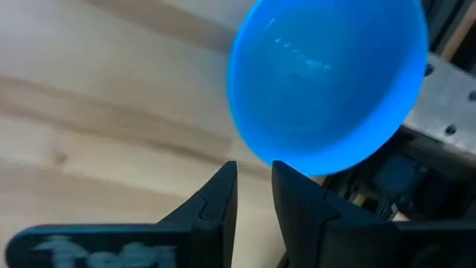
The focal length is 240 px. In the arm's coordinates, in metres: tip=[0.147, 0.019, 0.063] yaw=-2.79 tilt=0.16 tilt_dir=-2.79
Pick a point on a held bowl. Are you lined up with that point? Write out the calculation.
Held bowl: pixel (327, 82)
Spot straight below the gripper: (236, 122)
Offset right in the image ≈ 0.067 m
Offset up in the image ≈ 0.028 m
Image right, in the arm's axes = (cos(yaw), sin(yaw)) = (cos(-2.79), sin(-2.79)) = (-0.939, -0.344)
Image up, in the arm's axes = (-sin(yaw), cos(yaw)) = (0.344, -0.939)
Move = offset right × image right + offset up × image up = 0.067 × (-0.939, -0.344) + 0.028 × (0.344, -0.939) = (-0.053, -0.049) m
Target = tip + move = (0.147, 0.019) + (-0.053, -0.049) = (0.094, -0.030) m
Distance to move = √((-0.053)² + (-0.049)²) = 0.072 m
Lined up (within 0.02 m)? 0.072 ≥ 0.02, so no
